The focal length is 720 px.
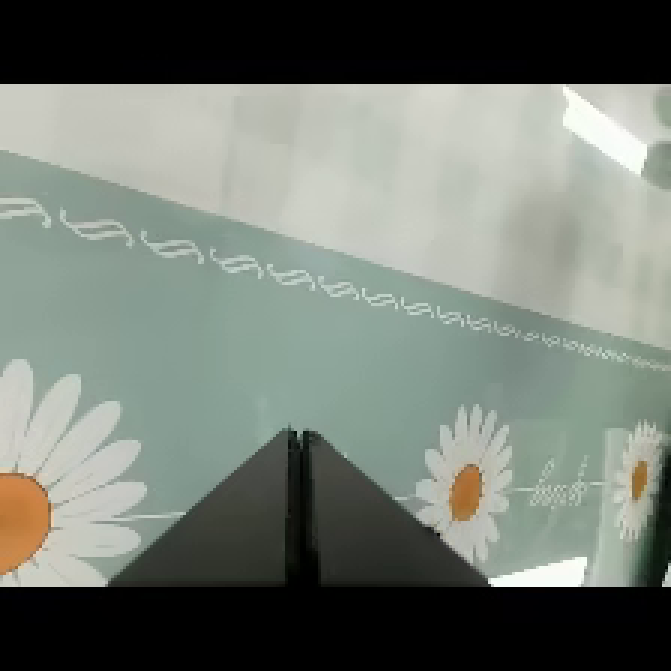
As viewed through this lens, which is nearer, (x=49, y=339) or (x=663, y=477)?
(x=49, y=339)

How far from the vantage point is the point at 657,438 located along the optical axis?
70.3 cm

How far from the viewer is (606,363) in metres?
0.605

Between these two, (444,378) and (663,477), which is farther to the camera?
(663,477)

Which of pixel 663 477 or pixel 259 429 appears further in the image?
pixel 663 477

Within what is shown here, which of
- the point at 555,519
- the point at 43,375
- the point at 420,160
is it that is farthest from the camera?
the point at 555,519

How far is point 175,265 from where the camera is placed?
11.81 inches

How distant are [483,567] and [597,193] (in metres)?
0.300

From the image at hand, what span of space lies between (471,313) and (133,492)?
0.252 meters

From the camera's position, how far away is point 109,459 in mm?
285

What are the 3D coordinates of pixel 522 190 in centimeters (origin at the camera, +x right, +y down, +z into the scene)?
(14.2, -10.6, 48.6)

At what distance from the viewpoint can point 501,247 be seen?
1.558 feet

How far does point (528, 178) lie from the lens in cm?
49.0

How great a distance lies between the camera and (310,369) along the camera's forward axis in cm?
36.0

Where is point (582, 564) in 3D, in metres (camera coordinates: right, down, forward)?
(0.228, 0.184, 0.608)

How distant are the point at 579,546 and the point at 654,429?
0.167 metres

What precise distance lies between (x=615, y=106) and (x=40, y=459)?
51.3 cm

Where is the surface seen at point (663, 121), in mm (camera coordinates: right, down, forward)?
(312, -201, 641)

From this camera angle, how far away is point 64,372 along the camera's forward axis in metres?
0.269

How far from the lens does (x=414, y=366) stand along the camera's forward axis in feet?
1.381

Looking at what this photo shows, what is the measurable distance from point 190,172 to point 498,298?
9.90 inches

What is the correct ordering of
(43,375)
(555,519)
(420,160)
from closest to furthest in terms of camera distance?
(43,375) → (420,160) → (555,519)

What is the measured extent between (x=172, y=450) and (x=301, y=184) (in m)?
0.139
